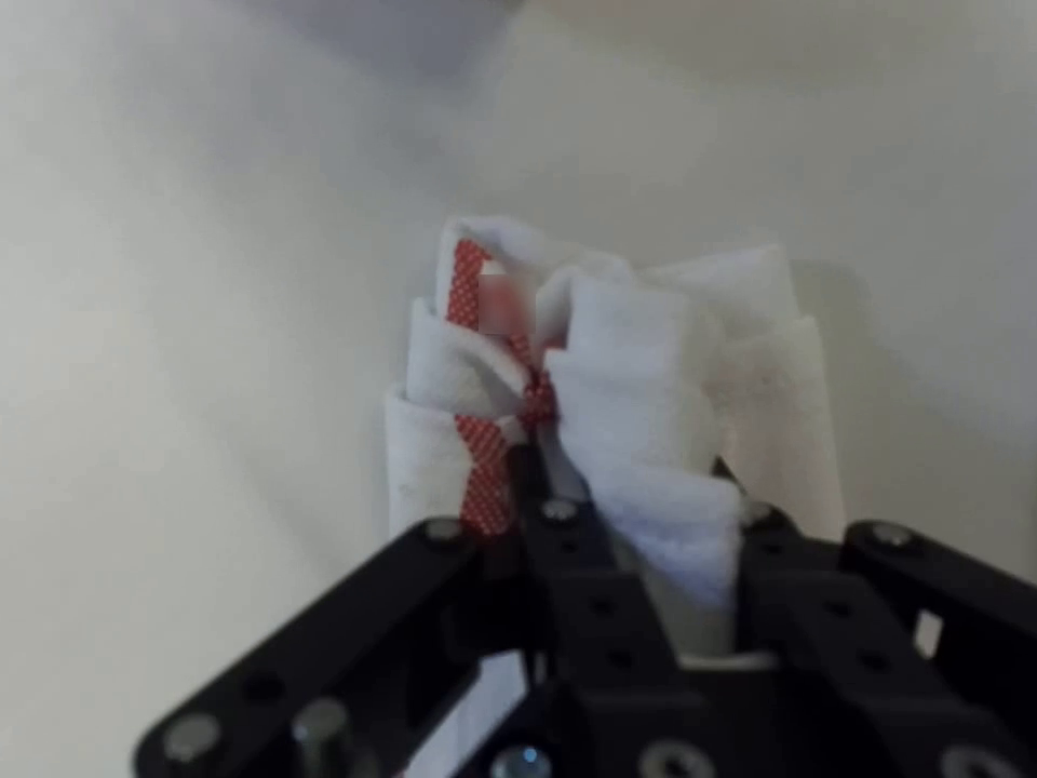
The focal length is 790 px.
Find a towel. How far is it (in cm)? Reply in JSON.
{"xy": [661, 354], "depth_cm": 14.1}
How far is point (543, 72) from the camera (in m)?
0.18
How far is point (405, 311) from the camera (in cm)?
18.7
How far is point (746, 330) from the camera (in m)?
0.17
